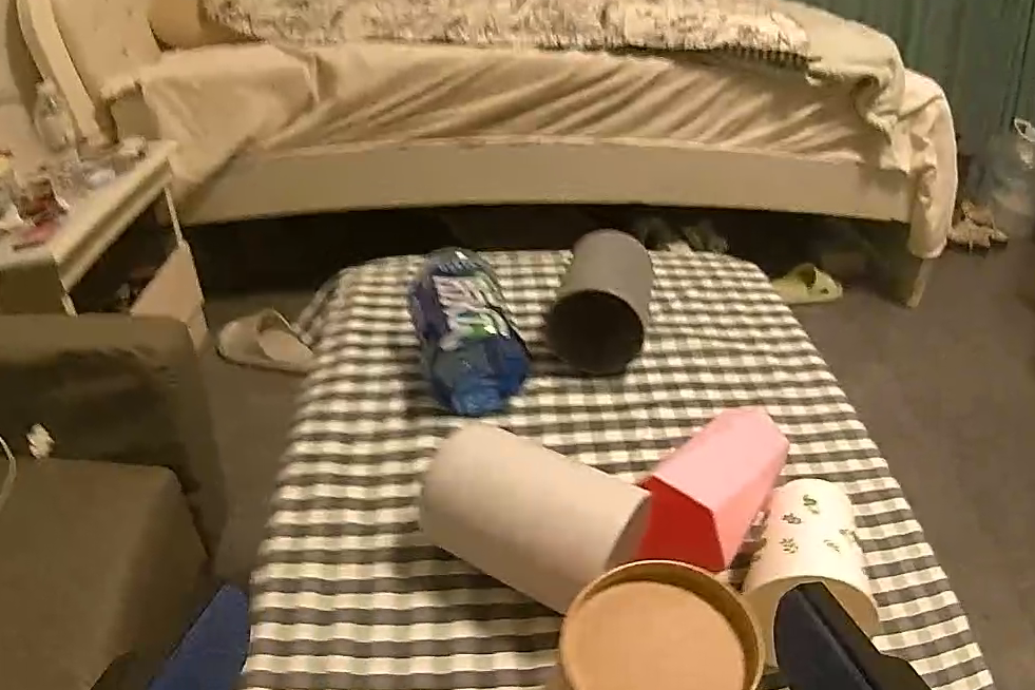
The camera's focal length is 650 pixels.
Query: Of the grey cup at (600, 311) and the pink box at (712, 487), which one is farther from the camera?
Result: Of the pink box at (712, 487) and the grey cup at (600, 311), the one with the larger depth is the grey cup.
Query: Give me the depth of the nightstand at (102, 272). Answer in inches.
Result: The z-distance from the camera to the nightstand at (102, 272) is 44 inches.
